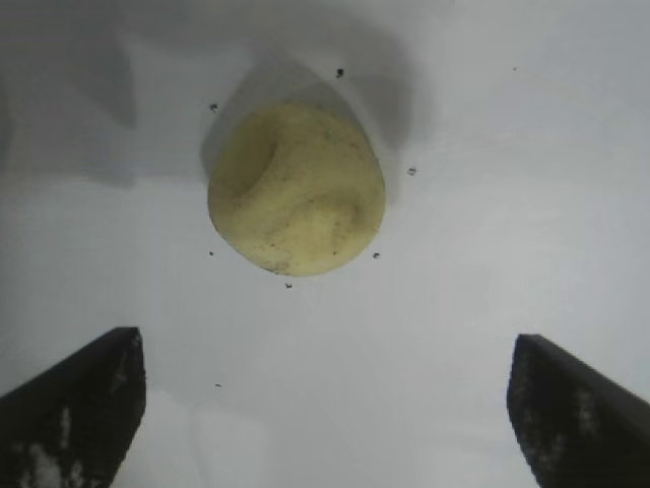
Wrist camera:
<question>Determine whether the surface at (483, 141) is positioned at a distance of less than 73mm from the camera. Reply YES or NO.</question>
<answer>NO</answer>
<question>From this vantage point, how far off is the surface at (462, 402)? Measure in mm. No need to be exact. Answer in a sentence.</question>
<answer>Along the camera's viewing axis, the surface at (462, 402) is 205mm out.</answer>
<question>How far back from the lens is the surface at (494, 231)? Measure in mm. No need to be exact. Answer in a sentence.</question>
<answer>The estimated depth of the surface at (494, 231) from the camera is 186mm.</answer>
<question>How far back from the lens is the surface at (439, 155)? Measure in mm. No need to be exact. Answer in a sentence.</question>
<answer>Along the camera's viewing axis, the surface at (439, 155) is 180mm out.</answer>
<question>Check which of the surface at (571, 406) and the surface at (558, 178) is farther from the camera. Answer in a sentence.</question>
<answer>Comparing the surface at (571, 406) with the surface at (558, 178), the object at greater depth is the surface at (558, 178).</answer>
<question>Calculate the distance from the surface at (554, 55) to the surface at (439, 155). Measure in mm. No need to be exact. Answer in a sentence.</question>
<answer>The surface at (554, 55) and the surface at (439, 155) are 47mm apart.</answer>
